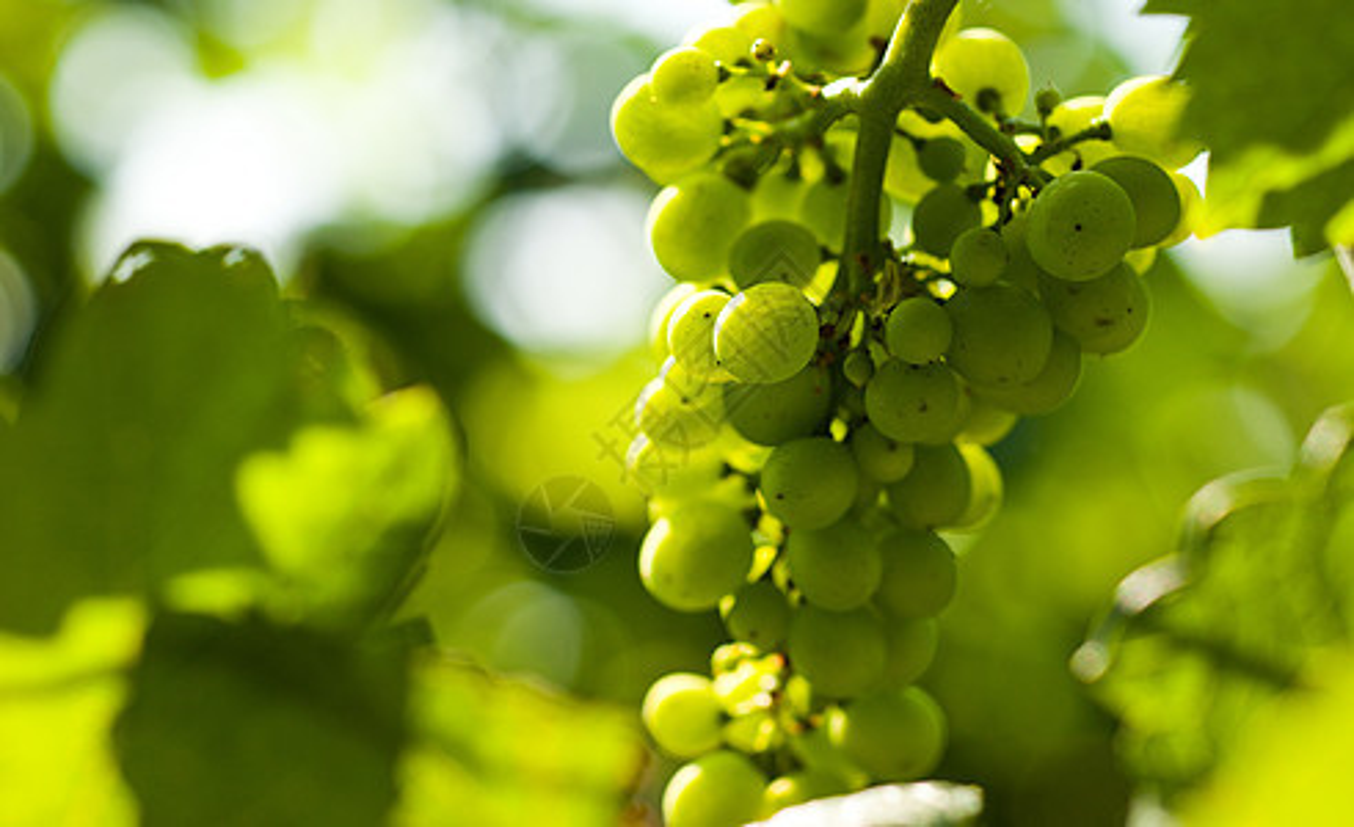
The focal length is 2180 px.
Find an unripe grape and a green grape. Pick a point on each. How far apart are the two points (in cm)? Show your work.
Unripe grape: pixel (892, 734), depth: about 27.9 cm
Green grape: pixel (999, 334), depth: about 25.3 cm
Offset in the image plane: about 5.1 cm
Depth offset = 27.9 - 25.3 = 2.6 cm
Total distance = sqrt(offset in the image plane^2 + depth offset^2) = sqrt(5.1^2 + 2.6^2) = 5.7 cm
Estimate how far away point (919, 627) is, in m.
0.283
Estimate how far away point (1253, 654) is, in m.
0.271
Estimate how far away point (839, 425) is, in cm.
27.4
